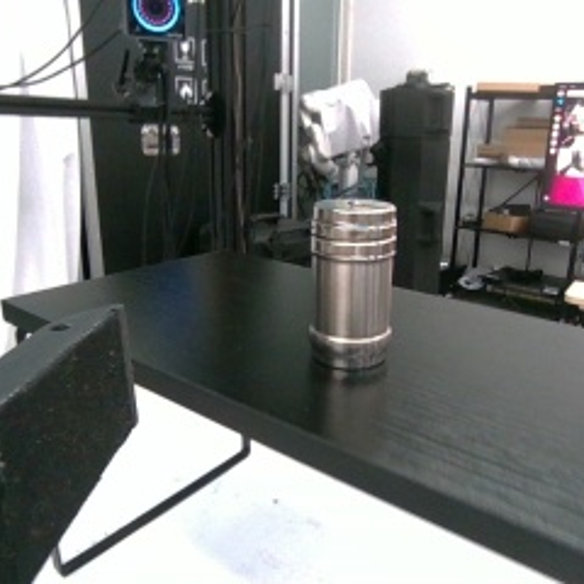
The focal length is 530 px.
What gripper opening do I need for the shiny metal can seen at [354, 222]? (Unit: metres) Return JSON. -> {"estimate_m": 0.037}
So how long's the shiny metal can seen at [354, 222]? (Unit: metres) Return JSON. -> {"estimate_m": 0.082}
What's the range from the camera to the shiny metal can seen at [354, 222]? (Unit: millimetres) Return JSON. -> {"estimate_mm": 243}
